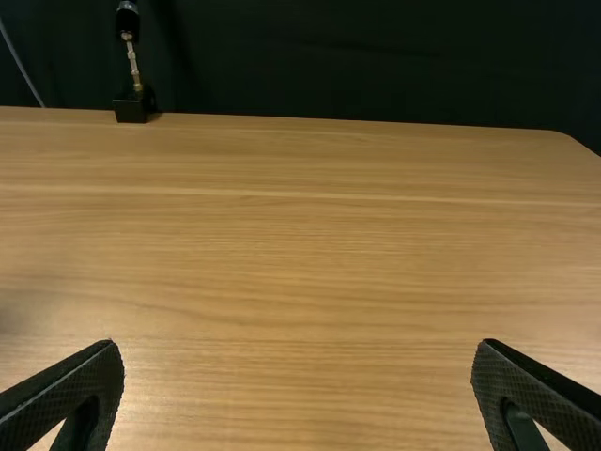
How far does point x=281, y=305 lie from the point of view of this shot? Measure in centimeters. Approx. 28.6 cm.
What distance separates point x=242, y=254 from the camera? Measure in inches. Approx. 13.1 in.
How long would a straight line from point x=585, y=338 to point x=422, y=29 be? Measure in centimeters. Approx. 51.3 cm.
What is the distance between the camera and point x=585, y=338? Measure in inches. Approx. 10.7 in.
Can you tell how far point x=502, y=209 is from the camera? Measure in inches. Approx. 16.0 in.
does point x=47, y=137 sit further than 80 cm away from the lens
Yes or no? No.
